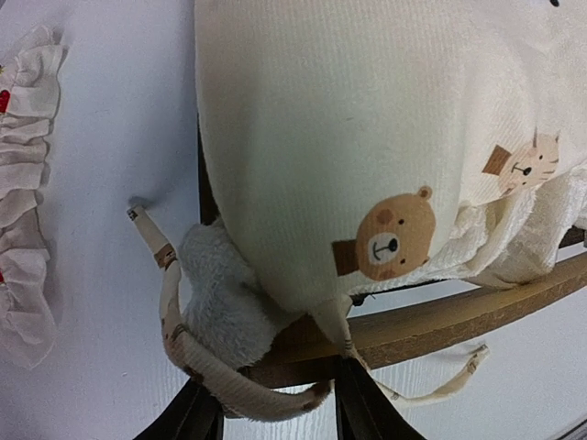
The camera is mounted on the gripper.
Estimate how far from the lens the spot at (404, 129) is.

That's 69 mm.

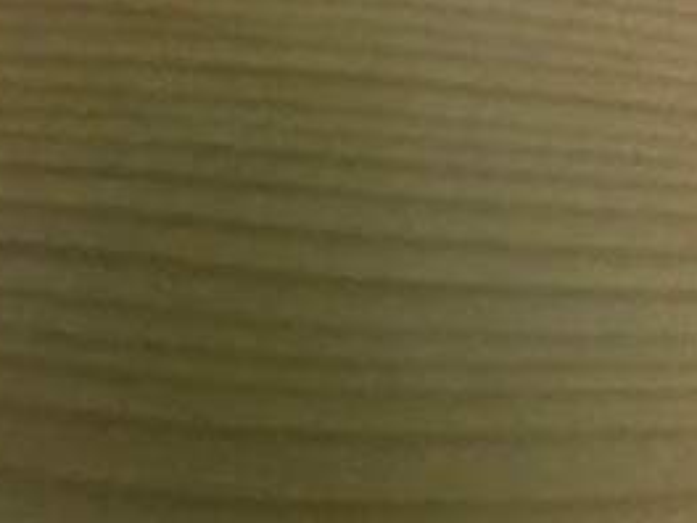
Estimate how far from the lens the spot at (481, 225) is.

That's 49 mm.

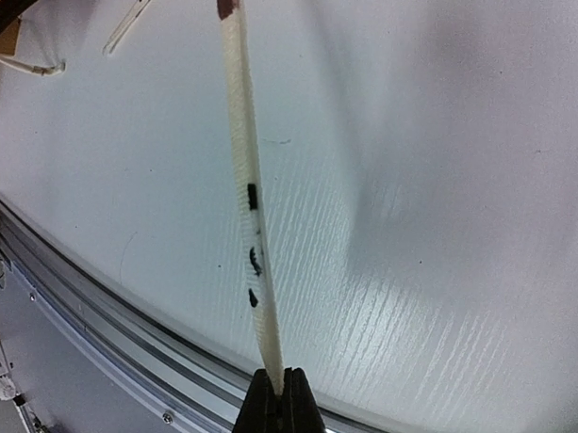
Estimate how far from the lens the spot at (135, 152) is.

That's 209 mm.

